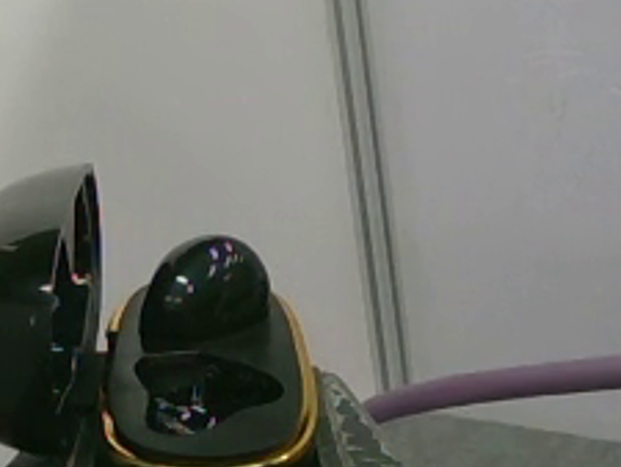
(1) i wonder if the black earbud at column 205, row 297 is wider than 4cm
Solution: no
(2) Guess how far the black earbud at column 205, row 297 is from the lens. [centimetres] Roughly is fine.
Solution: 14cm
